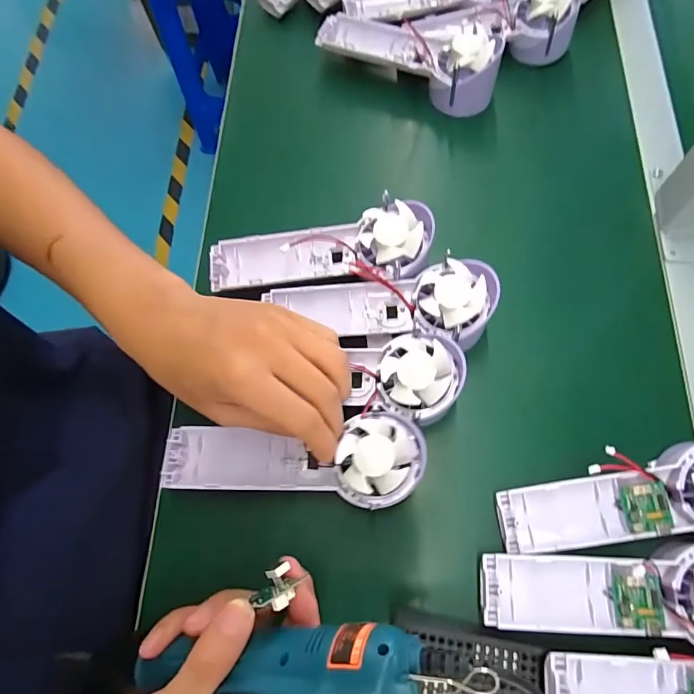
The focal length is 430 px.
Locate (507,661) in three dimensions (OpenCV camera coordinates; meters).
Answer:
(0.101, 0.199, 0.245)

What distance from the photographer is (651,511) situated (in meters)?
0.253

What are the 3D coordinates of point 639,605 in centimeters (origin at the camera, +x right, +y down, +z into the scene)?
(18.0, 16.0, 23.3)

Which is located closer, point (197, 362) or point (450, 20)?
point (197, 362)

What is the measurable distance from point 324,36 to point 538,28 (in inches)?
7.95

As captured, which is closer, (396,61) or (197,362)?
(197,362)

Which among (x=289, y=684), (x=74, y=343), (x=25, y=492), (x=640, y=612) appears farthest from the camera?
(x=74, y=343)

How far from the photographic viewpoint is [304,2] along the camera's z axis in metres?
0.490

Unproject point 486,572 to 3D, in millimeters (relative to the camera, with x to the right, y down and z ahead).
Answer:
(91, 146, 257)

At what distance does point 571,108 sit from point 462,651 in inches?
19.60

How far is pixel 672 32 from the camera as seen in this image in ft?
4.090

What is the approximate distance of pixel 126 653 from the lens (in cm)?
29.7

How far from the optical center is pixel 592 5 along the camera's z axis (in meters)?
0.446

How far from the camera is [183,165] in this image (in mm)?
1384

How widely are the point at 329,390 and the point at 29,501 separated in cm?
24.0

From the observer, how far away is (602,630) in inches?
9.13

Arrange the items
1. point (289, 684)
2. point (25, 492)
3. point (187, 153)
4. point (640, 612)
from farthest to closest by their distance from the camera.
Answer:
point (187, 153) > point (25, 492) > point (640, 612) > point (289, 684)

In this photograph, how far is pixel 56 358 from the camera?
39.0 cm

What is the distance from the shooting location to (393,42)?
0.436m

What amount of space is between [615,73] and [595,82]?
0.059 feet

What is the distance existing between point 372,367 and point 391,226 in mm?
110

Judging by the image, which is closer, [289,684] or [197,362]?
[289,684]

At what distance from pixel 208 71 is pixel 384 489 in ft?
5.361
